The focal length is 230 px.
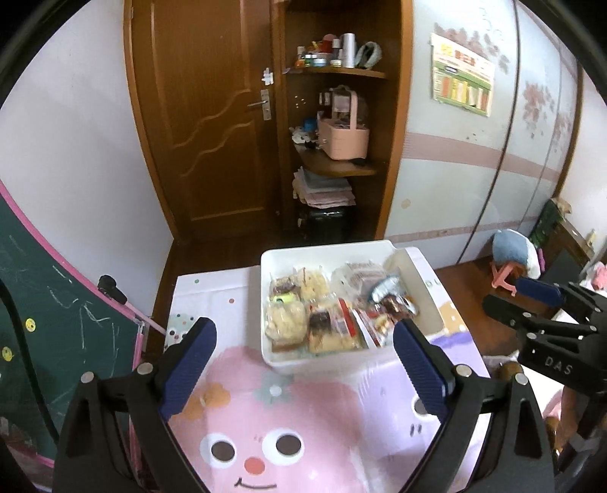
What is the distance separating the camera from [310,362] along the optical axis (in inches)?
12.57

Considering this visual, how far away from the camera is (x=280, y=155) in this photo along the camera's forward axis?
52.20 inches

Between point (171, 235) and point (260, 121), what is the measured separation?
102.3cm

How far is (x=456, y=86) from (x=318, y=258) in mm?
898

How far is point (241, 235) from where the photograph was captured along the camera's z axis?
1.678 metres

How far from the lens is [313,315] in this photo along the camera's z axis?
0.418m

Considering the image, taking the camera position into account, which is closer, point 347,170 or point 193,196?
point 347,170

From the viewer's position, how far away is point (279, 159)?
1357mm

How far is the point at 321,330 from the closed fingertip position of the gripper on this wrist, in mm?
293

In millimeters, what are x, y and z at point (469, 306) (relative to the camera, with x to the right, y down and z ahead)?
(1083, 319, 1204)

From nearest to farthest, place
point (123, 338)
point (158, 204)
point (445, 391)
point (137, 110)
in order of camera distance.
point (445, 391) → point (123, 338) → point (137, 110) → point (158, 204)

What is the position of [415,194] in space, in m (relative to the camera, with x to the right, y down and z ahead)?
(0.521, -0.284, 0.949)

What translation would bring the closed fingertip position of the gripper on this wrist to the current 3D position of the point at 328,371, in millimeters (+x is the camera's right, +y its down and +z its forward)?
(48, 170, 249)

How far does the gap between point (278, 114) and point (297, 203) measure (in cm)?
58.1

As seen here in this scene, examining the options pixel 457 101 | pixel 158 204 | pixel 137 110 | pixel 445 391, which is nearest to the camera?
pixel 445 391

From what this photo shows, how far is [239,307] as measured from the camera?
18.95 inches

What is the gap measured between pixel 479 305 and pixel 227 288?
5.058ft

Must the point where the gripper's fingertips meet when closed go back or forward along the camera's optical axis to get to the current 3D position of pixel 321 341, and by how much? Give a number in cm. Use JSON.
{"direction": "forward", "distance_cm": 26.3}

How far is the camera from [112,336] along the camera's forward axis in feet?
1.456

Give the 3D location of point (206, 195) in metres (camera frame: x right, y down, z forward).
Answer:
(-0.639, -0.411, 1.431)

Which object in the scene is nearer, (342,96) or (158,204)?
(342,96)

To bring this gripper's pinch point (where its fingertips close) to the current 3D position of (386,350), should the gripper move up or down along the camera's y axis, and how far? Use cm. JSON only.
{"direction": "down", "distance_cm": 11.2}

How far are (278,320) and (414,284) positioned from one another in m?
0.282

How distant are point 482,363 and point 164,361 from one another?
55.0 cm

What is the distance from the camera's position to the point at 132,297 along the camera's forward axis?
3.089 ft

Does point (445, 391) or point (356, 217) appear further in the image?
point (356, 217)

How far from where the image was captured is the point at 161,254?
4.411ft
